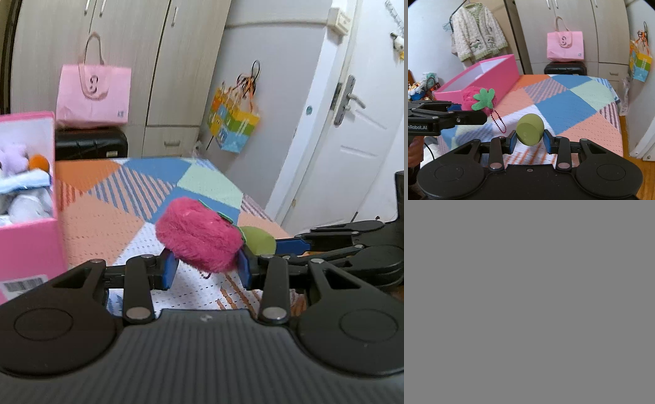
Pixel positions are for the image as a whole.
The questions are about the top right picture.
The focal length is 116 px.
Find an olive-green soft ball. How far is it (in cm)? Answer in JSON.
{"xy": [530, 130], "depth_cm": 13.3}
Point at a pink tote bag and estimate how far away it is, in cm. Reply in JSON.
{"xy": [565, 46], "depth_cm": 82.6}
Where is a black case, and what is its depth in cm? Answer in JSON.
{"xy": [565, 69], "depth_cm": 86.1}
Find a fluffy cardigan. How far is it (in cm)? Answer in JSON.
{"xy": [477, 34], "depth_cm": 87.3}
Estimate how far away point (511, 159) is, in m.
0.192
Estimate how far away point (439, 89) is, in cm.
32.4
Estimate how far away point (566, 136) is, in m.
0.209
